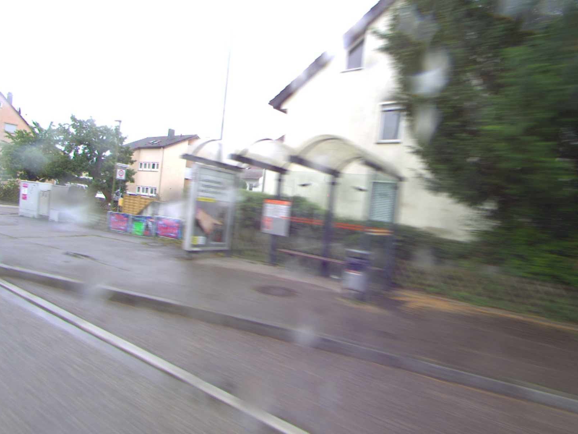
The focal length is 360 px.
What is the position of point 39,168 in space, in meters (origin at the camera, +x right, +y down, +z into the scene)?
(-20.23, -3.79, 30.40)

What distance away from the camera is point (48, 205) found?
51.5ft

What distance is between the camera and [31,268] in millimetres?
6219

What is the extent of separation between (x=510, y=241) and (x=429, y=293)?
1757mm

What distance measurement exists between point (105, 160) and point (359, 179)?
28316 millimetres

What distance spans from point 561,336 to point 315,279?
4.35 m

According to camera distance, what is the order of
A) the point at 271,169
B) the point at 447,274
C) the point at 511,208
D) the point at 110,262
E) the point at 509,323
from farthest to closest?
the point at 271,169
the point at 110,262
the point at 447,274
the point at 511,208
the point at 509,323

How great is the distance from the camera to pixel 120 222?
531 inches

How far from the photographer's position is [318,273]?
26.4 feet

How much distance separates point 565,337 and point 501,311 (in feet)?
3.64

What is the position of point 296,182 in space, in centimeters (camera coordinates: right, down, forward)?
(33, -140, 1517)

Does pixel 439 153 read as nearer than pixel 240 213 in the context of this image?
Yes

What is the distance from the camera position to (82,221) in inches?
596

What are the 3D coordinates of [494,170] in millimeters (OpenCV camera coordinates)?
(3614, -787, 6091)

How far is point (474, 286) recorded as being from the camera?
6.48 m

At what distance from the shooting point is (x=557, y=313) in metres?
5.71

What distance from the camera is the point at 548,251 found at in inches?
239

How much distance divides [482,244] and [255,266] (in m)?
5.07

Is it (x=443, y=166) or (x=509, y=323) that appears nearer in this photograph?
(x=509, y=323)

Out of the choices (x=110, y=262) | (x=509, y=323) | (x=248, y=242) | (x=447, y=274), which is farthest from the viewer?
(x=248, y=242)

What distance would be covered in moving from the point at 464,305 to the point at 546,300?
1.30 meters

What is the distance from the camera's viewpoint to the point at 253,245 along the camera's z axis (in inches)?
387
